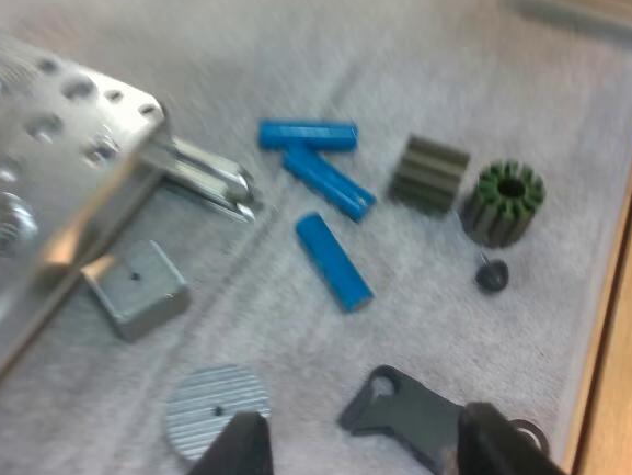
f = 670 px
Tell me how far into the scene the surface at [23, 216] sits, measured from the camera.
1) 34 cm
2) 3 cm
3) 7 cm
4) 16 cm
1

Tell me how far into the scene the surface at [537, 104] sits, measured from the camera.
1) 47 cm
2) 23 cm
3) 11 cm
1

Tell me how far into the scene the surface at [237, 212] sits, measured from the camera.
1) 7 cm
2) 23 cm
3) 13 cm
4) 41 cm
4

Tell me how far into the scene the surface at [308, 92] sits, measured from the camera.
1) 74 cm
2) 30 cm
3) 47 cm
3

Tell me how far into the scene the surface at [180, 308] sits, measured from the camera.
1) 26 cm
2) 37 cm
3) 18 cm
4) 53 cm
2

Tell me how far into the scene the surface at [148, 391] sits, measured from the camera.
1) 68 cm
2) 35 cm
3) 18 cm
2

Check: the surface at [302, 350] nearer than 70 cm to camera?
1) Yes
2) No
1

